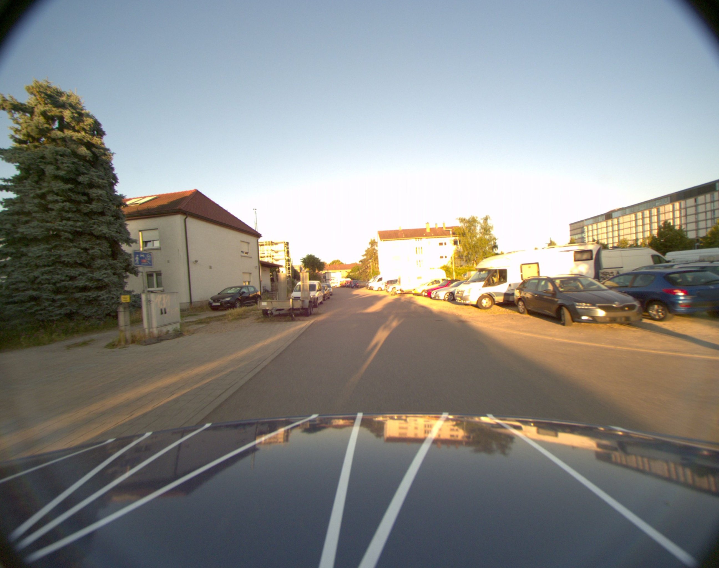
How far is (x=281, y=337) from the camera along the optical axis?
8.00 metres

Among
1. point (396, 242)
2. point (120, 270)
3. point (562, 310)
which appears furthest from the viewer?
point (396, 242)

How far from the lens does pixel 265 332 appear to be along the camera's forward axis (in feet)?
29.4

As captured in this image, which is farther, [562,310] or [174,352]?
[562,310]

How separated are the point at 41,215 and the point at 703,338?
68.7ft

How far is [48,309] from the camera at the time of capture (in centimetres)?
959

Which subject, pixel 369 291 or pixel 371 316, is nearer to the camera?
pixel 371 316

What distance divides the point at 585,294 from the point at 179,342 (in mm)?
12512

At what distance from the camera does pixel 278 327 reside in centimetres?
992

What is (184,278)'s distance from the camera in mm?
15144

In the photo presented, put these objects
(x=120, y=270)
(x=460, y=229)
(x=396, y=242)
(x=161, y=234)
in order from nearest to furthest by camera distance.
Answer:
(x=120, y=270) → (x=161, y=234) → (x=460, y=229) → (x=396, y=242)

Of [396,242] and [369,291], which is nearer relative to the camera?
[369,291]

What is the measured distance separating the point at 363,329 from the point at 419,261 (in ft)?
153

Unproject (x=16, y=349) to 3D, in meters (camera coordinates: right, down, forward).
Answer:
(-11.14, 2.02, 8.16)

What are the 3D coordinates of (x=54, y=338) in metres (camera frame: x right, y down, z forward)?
(-10.95, 1.84, 9.02)

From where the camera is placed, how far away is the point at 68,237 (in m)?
10.1

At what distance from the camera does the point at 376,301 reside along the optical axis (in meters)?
19.9

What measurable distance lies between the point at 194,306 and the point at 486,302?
650 inches

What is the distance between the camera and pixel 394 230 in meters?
57.8

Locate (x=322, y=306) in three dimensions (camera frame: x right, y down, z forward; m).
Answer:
(-2.84, 1.42, 18.61)

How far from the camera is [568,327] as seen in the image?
23.8 ft

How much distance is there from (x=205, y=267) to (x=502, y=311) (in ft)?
58.2

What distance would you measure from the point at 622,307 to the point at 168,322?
43.5 ft
